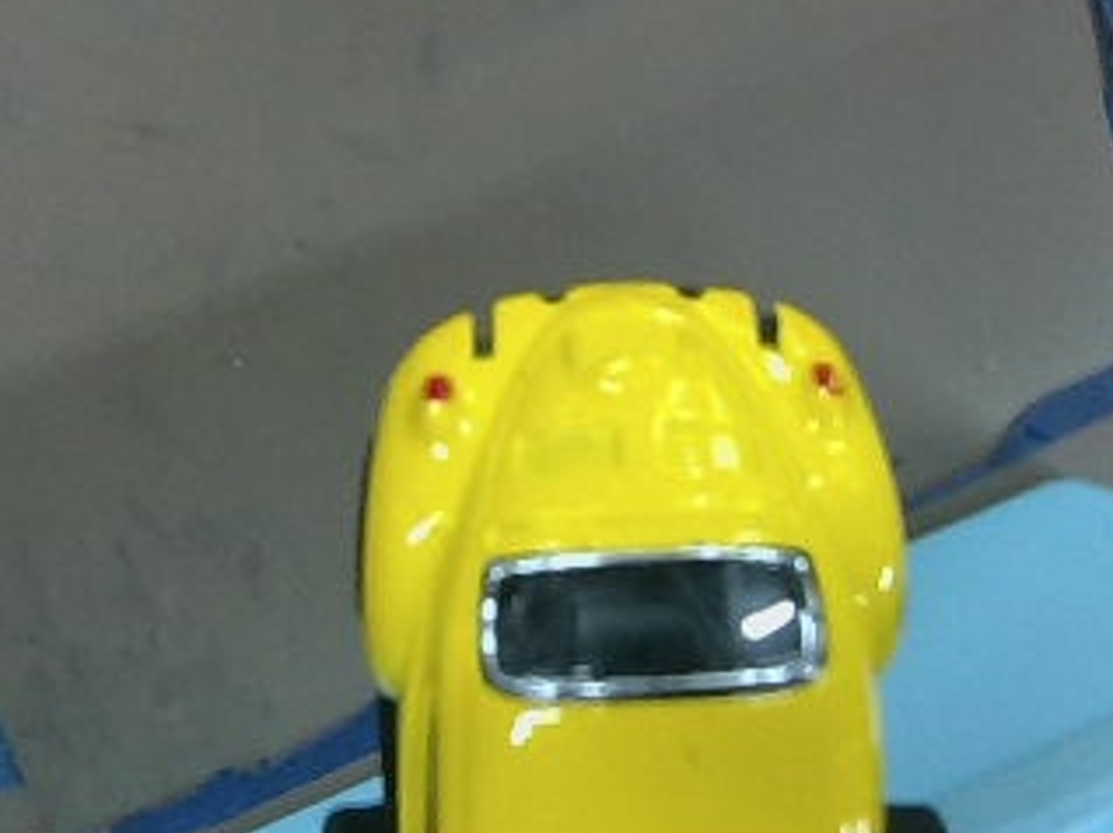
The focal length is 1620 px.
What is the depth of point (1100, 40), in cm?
30.7
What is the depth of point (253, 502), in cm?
28.3
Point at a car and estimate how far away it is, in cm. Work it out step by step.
Position in the image: (631, 586)
Edges: (386, 719), (876, 719)
Span in the image = 876 - 386 = 490 px
Physical span: about 4.1 cm
Distance from the camera = focal length * physical span / span in the image = 1620 * 4.1 / 490 = 13.6 cm
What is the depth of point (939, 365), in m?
0.310
